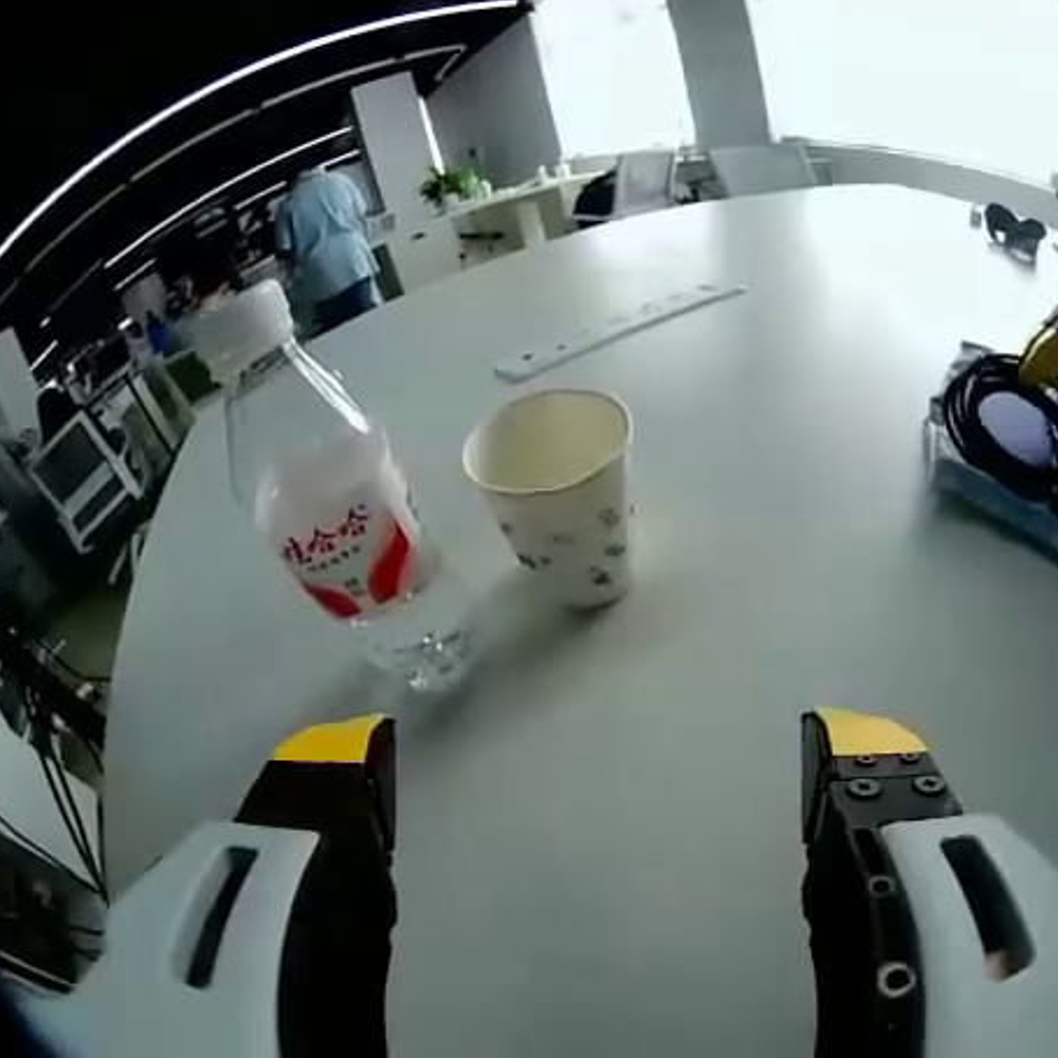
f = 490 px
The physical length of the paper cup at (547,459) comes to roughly 86 millimetres.
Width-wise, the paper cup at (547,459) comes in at 52 millimetres.
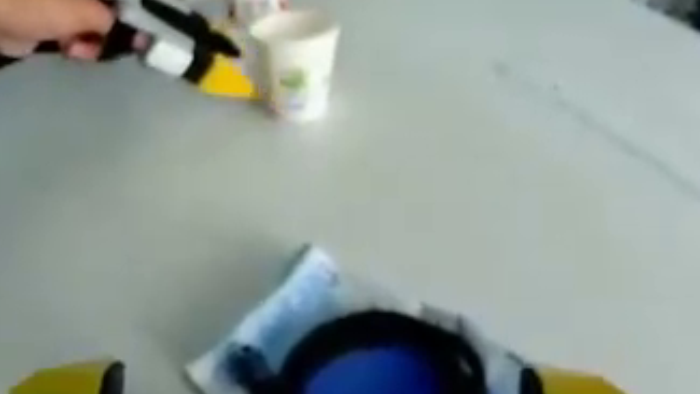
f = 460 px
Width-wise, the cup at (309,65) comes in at 63 millimetres.
